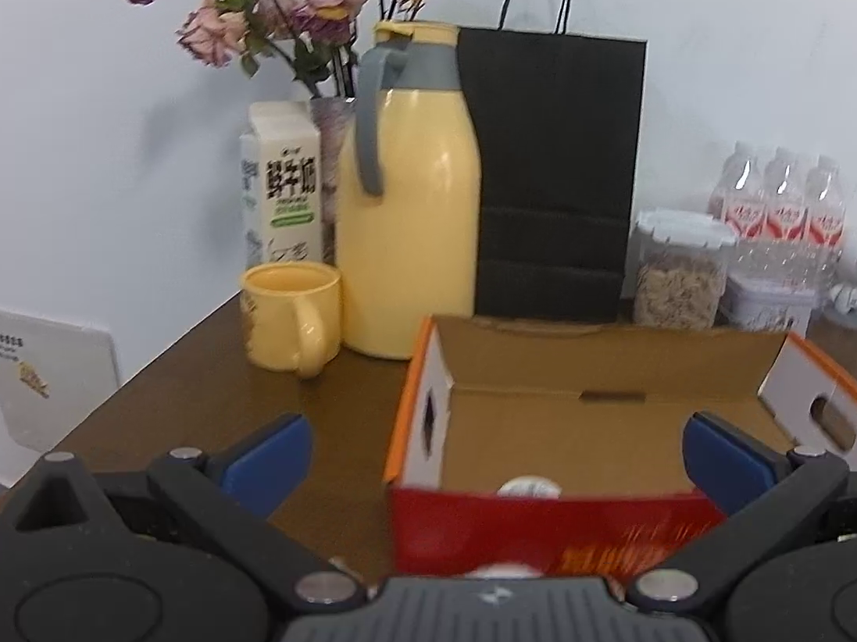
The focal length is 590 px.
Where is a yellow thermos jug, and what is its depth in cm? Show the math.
Pixel: (409, 213)
Endpoints: (405, 358), (412, 21)
Span in the image = sqrt((412 - 405)^2 + (358 - 21)^2) = 337 px
Real span: about 31.0 cm
Depth = focal length * real span / span in the image = 590 * 31.0 / 337 = 54.3 cm
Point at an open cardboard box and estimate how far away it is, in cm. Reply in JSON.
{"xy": [605, 377], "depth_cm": 49.3}
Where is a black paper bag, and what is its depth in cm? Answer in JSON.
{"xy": [554, 174], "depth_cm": 63.6}
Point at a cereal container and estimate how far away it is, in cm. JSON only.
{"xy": [679, 272], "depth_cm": 63.6}
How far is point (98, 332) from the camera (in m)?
0.851
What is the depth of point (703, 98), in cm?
70.4
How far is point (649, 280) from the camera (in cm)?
64.7
